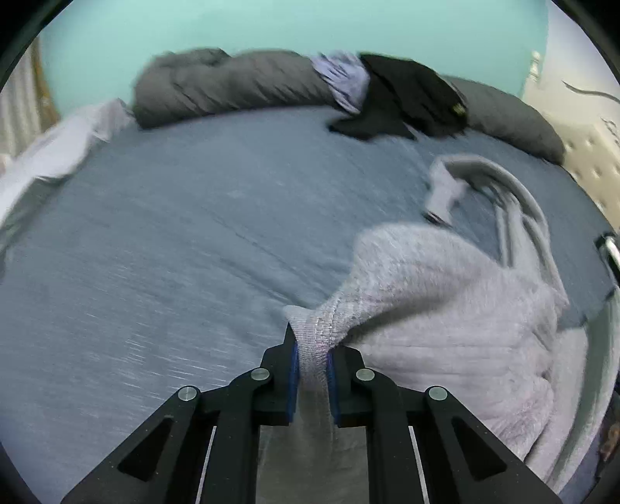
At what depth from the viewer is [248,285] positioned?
0.235 meters

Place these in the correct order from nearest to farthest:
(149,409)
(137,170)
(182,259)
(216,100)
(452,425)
(452,425), (149,409), (182,259), (137,170), (216,100)

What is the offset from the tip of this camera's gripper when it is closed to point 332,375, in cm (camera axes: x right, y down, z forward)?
(0.8, 0.4, -5.3)

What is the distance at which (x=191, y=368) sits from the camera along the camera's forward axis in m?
0.177

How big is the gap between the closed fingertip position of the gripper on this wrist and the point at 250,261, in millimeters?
142

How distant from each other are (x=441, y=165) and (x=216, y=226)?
39.1 cm

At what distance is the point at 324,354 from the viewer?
9.7 cm

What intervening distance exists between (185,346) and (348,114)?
0.641m

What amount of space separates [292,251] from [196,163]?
29.8cm

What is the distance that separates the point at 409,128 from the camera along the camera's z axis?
0.552m

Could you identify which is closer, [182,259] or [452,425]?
[452,425]

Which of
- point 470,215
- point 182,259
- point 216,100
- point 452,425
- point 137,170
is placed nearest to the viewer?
point 452,425

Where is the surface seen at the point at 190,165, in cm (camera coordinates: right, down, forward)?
(-22.8, -18.8, 39.0)

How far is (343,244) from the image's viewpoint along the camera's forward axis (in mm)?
272

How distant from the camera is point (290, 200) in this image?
1.046 feet

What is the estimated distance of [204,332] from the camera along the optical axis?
199 mm

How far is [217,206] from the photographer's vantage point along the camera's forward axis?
310 mm

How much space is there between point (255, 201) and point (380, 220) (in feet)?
0.561

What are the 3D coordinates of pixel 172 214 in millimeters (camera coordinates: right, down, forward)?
(-199, -71, 301)

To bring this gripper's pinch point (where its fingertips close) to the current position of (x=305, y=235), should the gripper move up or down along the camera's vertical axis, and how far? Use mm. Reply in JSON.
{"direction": "up", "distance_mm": 68}

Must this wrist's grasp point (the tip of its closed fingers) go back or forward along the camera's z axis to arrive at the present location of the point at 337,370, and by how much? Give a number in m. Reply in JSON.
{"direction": "back", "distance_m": 0.052}

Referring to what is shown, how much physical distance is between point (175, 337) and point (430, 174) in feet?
1.450

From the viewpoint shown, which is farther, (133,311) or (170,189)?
(170,189)

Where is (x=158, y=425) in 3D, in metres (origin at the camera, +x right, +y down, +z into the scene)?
(-0.043, 0.046, 0.046)

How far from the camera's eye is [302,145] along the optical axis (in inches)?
16.93

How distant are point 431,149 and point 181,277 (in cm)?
57.6

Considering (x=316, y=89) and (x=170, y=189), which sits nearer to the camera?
(x=170, y=189)
